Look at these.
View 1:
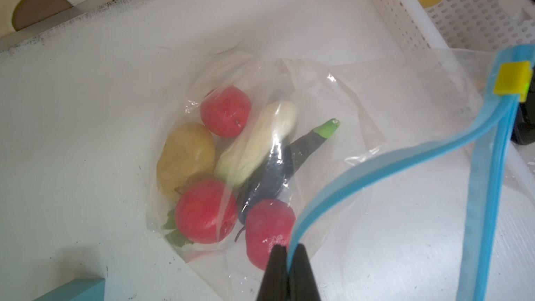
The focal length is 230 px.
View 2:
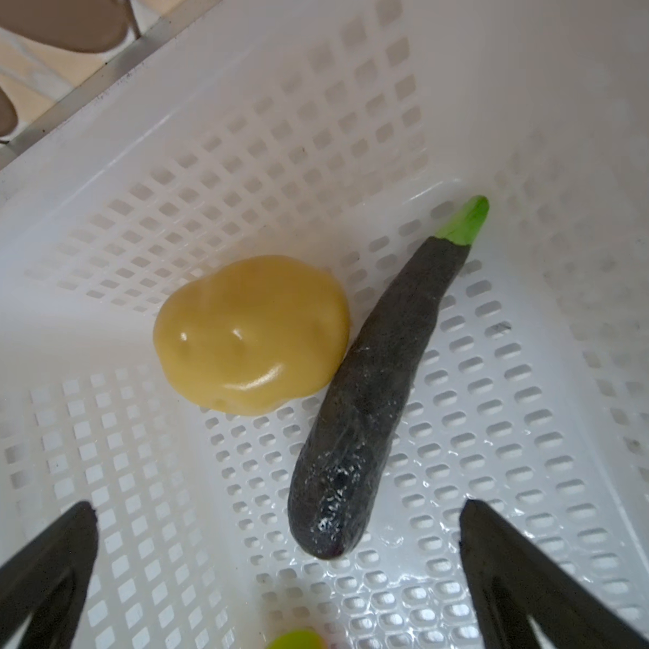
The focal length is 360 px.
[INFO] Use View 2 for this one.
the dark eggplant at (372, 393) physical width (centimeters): 3
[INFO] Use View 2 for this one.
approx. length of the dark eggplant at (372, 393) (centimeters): 14
